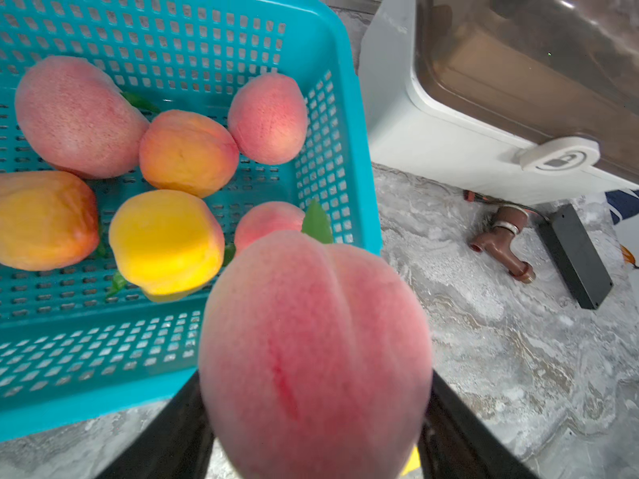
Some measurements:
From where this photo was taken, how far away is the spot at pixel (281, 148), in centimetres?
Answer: 23.5 centimetres
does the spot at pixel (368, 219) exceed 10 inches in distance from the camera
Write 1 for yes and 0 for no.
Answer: 0
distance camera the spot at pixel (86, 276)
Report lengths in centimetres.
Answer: 22.7 centimetres
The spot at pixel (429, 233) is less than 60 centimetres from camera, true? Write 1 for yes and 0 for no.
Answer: 1
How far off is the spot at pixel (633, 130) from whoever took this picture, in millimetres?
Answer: 223 millimetres
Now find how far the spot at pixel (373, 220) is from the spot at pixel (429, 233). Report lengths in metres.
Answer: 0.181 metres
